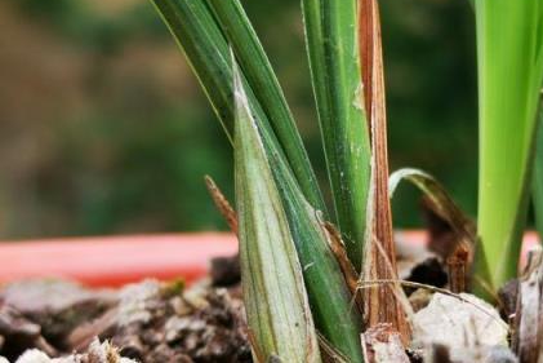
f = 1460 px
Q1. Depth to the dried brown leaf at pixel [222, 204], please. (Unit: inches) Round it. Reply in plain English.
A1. 15 inches, roughly.

